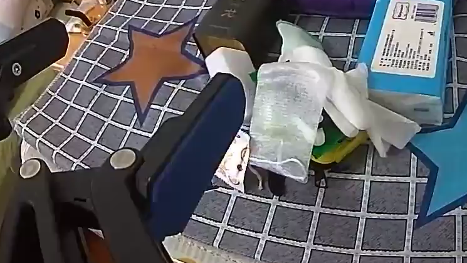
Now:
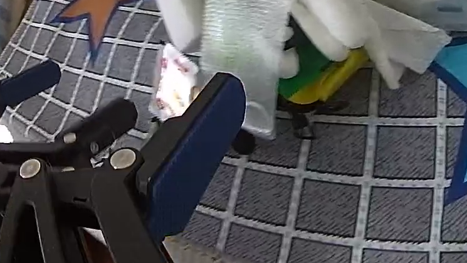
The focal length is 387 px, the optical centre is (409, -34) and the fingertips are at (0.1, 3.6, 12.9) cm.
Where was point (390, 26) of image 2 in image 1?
[382, 118]
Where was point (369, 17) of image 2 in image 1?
[370, 111]
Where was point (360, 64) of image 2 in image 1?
[361, 141]
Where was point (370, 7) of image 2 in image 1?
[371, 105]
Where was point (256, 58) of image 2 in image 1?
[298, 133]
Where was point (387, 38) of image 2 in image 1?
[380, 125]
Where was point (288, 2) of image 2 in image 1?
[322, 100]
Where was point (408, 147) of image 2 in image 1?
[390, 194]
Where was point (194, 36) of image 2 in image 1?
[246, 115]
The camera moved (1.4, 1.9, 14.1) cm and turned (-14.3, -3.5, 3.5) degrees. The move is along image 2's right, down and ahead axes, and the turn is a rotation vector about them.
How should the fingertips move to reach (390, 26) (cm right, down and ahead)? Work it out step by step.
Same point in image 1: (382, 118)
Lens distortion: too large to triangulate
Estimated depth ≈ 22.6 cm
Right of the camera = (x − centre x) × depth / focal length = (390 − 409) × 22.6 / 387 = -1.1 cm
Down from the camera = (y − centre y) × depth / focal length = (26 − (-34)) × 22.6 / 387 = 3.5 cm
From the fingertips = (right, down, depth) − fingertips = (-1.1, 3.5, 22.6) − (0.1, 3.6, 12.9) = (-1.2, -0.1, 9.7) cm
If I closed now, would that point be between the fingertips? no
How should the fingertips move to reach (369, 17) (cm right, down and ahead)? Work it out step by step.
Same point in image 1: (370, 111)
Lens distortion: too large to triangulate
Estimated depth ≈ 21.9 cm
Right of the camera = (x − centre x) × depth / focal length = (369 − 409) × 21.9 / 387 = -2.3 cm
Down from the camera = (y − centre y) × depth / focal length = (17 − (-34)) × 21.9 / 387 = 2.9 cm
From the fingertips = (right, down, depth) − fingertips = (-2.3, 2.9, 21.9) − (0.1, 3.6, 12.9) = (-2.4, -0.7, 9.0) cm
If I closed now, would that point be between the fingertips? no
